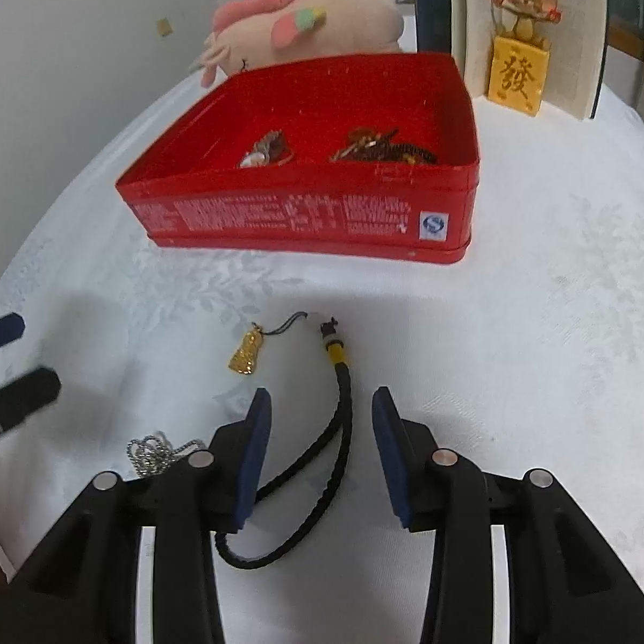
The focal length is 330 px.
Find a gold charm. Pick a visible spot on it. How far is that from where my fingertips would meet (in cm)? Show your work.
Where the fingertips would meet: at (323, 402), depth ~ 12.9 cm
Gold charm: at (245, 356), depth ~ 17.9 cm
Ahead = object depth - fingertip depth = 17.9 - 12.9 = 5.0 cm
Right of the fingertips ~ -4.3 cm
Down from the fingertips ~ -1.2 cm
Distance = sqrt(ahead**2 + right**2 + down**2) = sqrt(5.0**2 + (-4.3)**2 + (-1.2)**2) = 6.7 cm
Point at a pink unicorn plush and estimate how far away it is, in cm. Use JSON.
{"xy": [274, 28], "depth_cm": 30.9}
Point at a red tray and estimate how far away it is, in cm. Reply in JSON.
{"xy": [188, 191], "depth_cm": 18.8}
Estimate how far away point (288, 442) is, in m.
0.150
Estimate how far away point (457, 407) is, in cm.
14.2
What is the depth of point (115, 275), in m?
0.250
